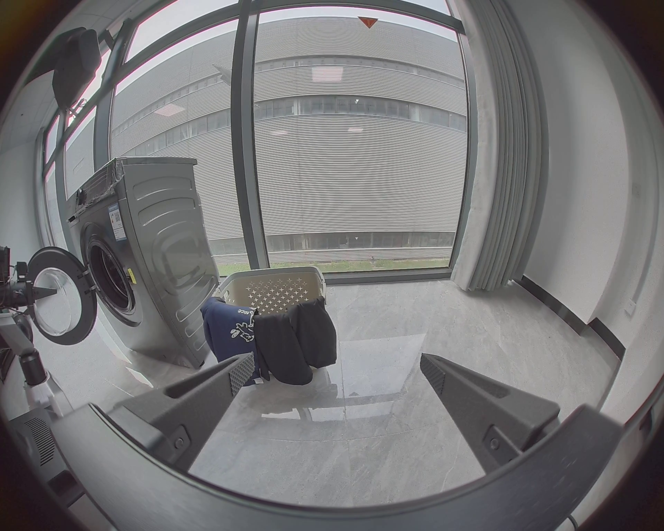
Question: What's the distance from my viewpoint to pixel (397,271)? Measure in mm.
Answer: 1305 mm

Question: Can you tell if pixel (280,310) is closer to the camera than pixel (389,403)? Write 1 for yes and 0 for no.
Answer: 0

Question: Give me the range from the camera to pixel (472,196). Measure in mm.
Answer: 901 mm

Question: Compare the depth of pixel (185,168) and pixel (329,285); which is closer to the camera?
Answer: pixel (185,168)

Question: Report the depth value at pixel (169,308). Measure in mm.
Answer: 495 mm

